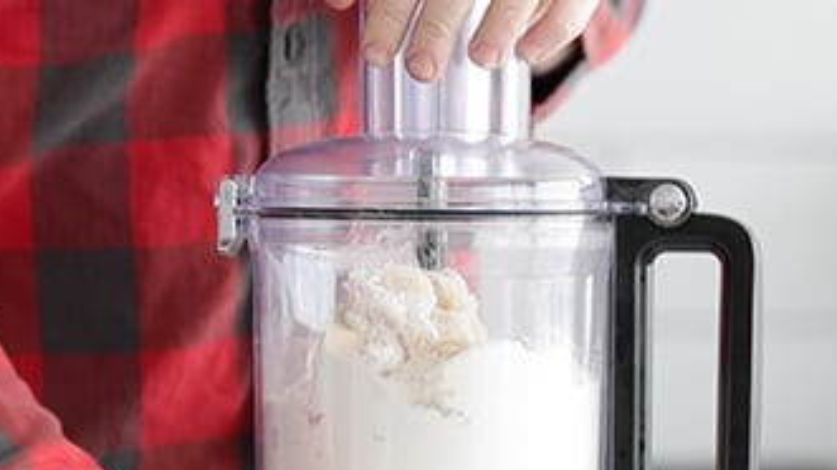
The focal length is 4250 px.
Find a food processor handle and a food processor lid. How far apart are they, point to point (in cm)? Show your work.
Food processor handle: pixel (633, 382), depth ≈ 213.8 cm
Food processor lid: pixel (426, 178), depth ≈ 211.6 cm
Gap across the image ≈ 14.5 cm
Depth gap = 213.8 - 211.6 = 2.2 cm
Straight-line distance = sqrt(gap across the image^2 + depth gap^2) = sqrt(14.5^2 + 2.2^2) = 14.7 cm
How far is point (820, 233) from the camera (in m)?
3.78
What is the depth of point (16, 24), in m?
2.33
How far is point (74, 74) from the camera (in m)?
2.35
